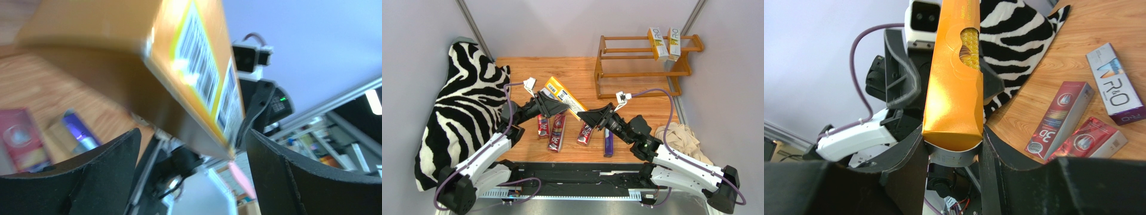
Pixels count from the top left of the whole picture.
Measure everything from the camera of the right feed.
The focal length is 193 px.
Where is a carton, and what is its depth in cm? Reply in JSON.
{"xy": [954, 80], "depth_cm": 13.6}
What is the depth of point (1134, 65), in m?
0.393
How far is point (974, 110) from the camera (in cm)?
12.5
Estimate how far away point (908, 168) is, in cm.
9.0
